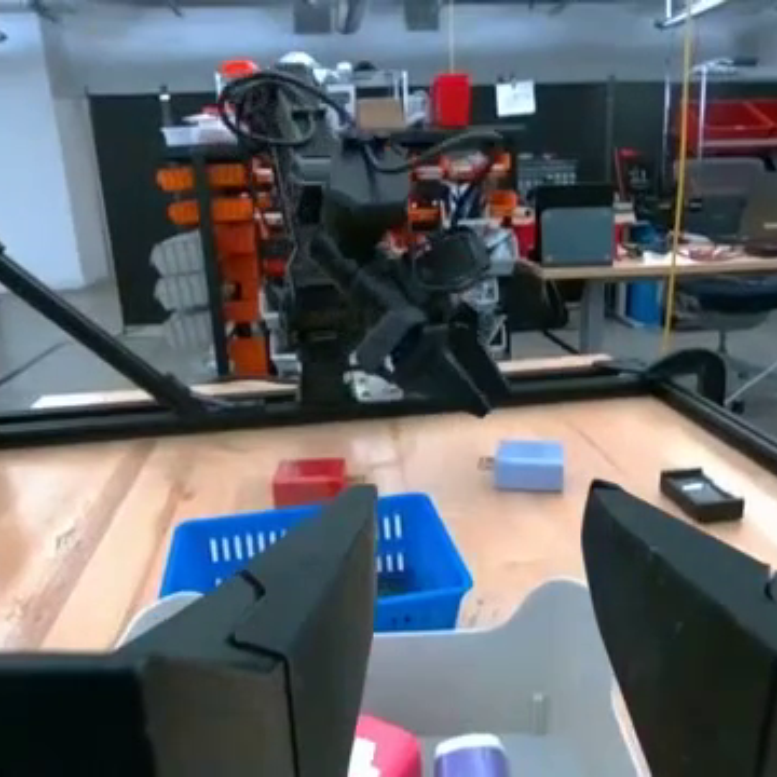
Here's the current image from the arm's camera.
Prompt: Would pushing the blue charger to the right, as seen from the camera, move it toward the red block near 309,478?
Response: No

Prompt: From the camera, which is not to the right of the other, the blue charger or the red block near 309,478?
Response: The red block

